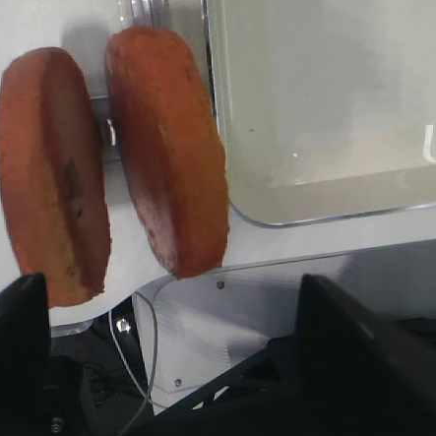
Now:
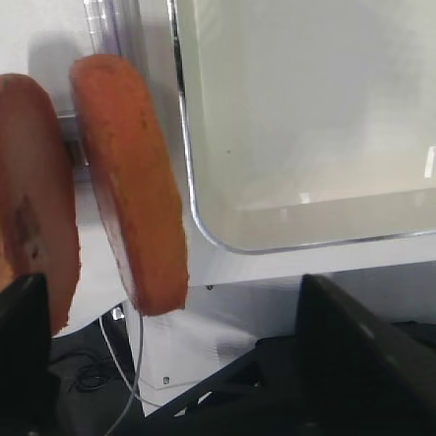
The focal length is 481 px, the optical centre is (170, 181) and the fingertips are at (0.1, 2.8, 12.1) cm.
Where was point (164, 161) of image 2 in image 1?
[208, 114]
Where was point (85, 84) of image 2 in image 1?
[129, 47]
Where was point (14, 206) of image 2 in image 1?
[63, 164]
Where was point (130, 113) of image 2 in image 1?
[175, 70]
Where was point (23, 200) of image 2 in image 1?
[69, 161]
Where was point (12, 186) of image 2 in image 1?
[61, 146]
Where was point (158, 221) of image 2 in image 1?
[204, 170]
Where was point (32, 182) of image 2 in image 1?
[75, 148]
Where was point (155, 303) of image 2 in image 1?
[196, 258]
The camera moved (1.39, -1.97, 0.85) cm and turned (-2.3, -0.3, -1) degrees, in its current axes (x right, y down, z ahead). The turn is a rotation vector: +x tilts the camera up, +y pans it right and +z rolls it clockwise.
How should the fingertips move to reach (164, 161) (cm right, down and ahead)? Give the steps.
In image 1: (208, 114)
Lens distortion: small
Without the rotation = (208, 114) rotated by (2.3, 0.3, 1) degrees = (212, 95)
Parallax in y = 95 - 161 = -66 px
Pixels from centre = 95 - 181 = -86 px
Depth = (focal length * move down - pixels from centre * move ahead) / parallax = (481 * (-1.97) - (-86) * 0.85) / (-66) = (-947.57 - (-73.1)) / (-66) = -874.47 / (-66) = 13.2 cm
Right of the camera = (x - centre x) * depth / focal length = (164 - 170) * 13.2 / 481 = -0.2 cm
Down from the camera = (y - centre y) * depth / focal length = (161 - 181) * 13.2 / 481 = -0.5 cm
Offset = (right, down, depth) - fingertips = (-0.2, -0.5, 13.2) - (0.1, 2.8, 12.1) = (-0.3, -3.3, 1.1) cm
Between the fingers? no
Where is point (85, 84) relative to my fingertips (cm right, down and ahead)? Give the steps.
In image 1: (129, 47)
Lens distortion: small
Without the rotation = (129, 47) rotated by (2.3, 0.3, 1) degrees = (134, 25)
Parallax in y = 25 - 84 = -59 px
Pixels from centre = 25 - 181 = -156 px
Depth = (focal length * move down - pixels from centre * move ahead) / parallax = (481 * (-1.97) - (-156) * 0.85) / (-59) = (-947.57 - (-132.6)) / (-59) = -814.97 / (-59) = 13.8 cm
Right of the camera = (x - centre x) * depth / focal length = (85 - 170) * 13.8 / 481 = -2.4 cm
Down from the camera = (y - centre y) * depth / focal length = (84 - 181) * 13.8 / 481 = -2.8 cm
Offset = (right, down, depth) - fingertips = (-2.4, -2.8, 13.8) - (0.1, 2.8, 12.1) = (-2.5, -5.6, 1.7) cm
Between the fingers? no
